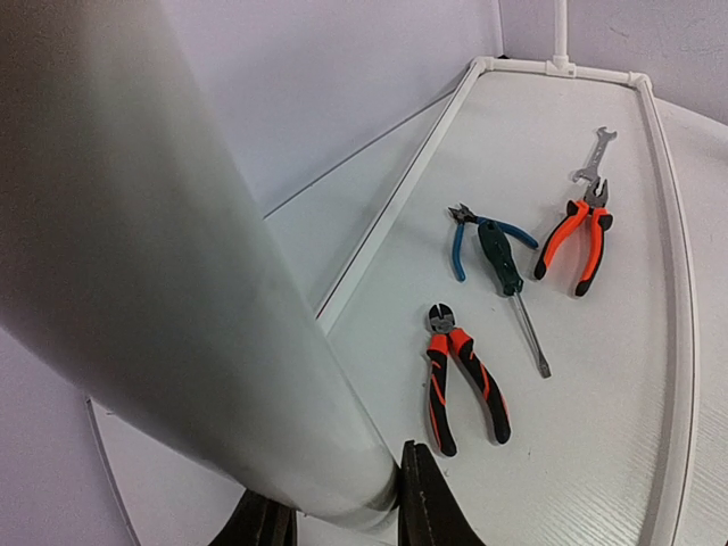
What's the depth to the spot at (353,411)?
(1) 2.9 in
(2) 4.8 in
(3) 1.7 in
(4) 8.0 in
(1)
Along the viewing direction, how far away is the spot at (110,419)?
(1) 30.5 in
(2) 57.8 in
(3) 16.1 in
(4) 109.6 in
(3)
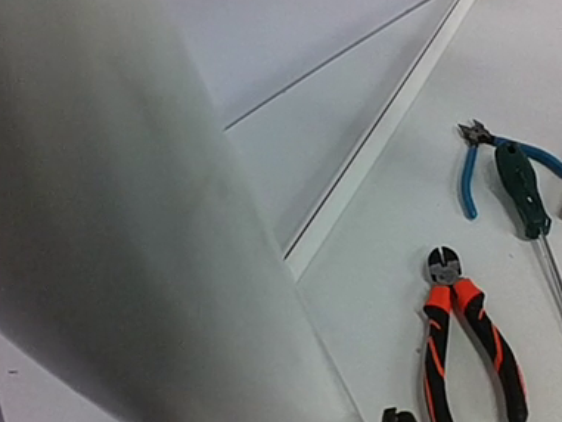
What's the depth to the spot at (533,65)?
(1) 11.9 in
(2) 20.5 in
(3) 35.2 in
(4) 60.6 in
(2)
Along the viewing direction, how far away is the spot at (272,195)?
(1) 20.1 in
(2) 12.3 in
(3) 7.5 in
(1)
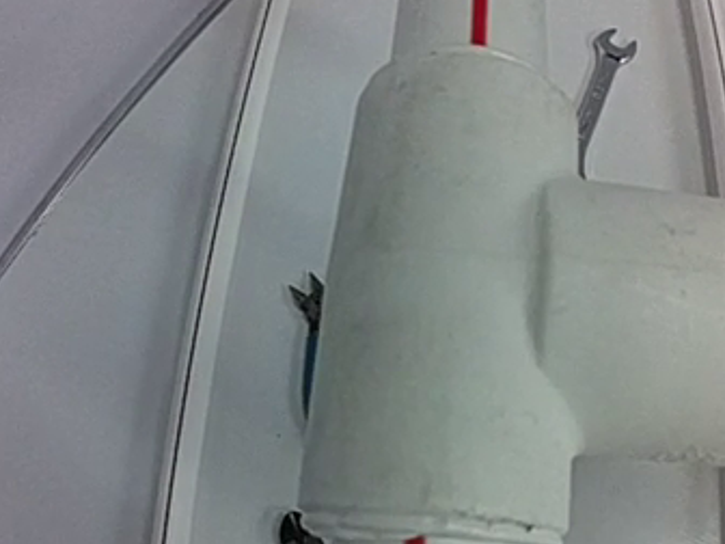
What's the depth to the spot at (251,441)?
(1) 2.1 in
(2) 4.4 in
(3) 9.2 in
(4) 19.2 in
(4)
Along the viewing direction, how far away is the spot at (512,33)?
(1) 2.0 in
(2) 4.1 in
(2)
